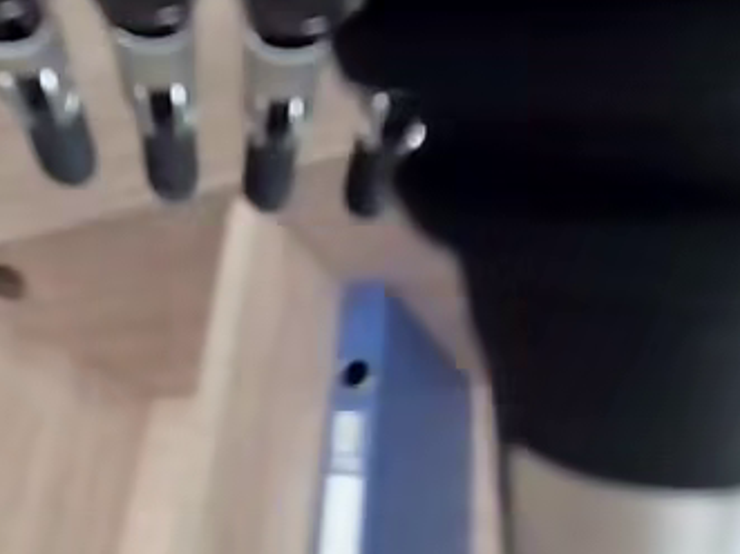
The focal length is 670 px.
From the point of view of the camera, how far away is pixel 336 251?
1.483 feet

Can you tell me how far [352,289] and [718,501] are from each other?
0.45m

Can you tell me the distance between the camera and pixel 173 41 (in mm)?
135

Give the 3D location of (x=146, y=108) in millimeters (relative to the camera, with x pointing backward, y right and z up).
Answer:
(-150, -50, 38)

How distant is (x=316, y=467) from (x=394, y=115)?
359mm

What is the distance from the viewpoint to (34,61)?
3.96 inches

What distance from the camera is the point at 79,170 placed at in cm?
14.5

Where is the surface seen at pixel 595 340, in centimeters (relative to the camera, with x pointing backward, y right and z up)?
(-4.8, 1.5, -0.4)

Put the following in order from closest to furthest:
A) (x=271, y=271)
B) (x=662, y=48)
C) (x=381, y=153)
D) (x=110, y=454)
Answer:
1. (x=662, y=48)
2. (x=381, y=153)
3. (x=271, y=271)
4. (x=110, y=454)

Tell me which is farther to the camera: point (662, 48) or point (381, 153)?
point (381, 153)

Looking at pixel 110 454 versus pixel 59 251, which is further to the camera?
pixel 110 454

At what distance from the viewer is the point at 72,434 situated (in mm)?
688

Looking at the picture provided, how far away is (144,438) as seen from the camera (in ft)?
2.56

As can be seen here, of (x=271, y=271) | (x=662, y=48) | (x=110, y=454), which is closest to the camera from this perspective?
(x=662, y=48)

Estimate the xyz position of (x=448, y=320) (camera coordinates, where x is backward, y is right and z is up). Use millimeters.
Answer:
(-533, 58, -33)

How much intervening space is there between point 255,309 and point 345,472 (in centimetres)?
12.6

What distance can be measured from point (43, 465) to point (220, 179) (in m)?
0.44

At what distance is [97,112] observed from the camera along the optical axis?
362 millimetres

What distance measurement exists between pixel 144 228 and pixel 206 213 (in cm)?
5.6

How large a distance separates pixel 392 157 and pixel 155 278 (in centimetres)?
41.7

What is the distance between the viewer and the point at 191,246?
456mm

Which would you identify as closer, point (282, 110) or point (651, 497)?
point (651, 497)

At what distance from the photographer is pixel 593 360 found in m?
0.05
